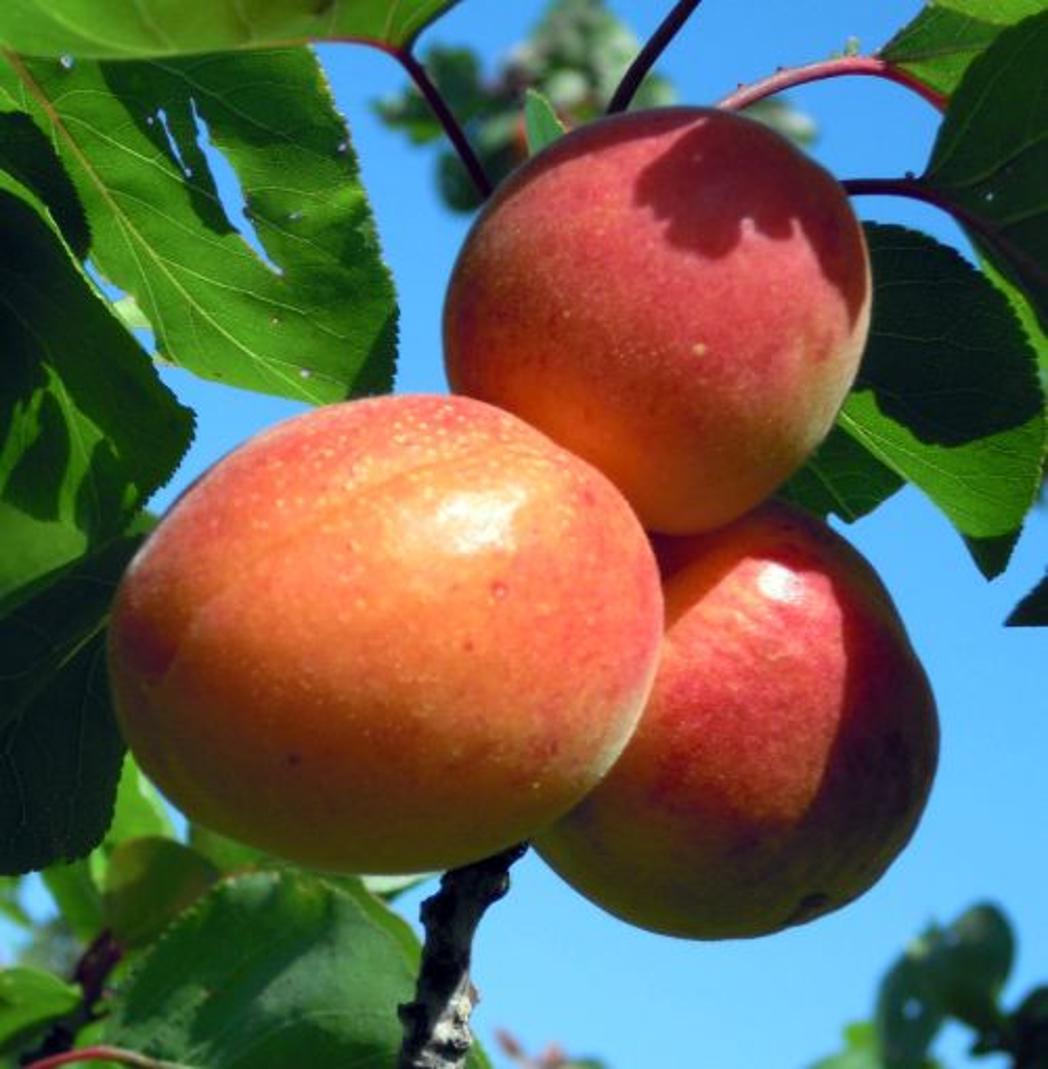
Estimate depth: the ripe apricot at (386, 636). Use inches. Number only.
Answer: 9.8
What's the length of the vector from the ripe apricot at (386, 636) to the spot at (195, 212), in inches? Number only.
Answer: 3.7
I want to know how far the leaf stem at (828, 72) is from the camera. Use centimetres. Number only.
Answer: 32.5
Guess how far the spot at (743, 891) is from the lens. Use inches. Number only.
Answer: 11.1
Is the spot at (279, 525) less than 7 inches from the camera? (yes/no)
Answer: no
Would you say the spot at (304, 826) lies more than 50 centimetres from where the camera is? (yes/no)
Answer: no
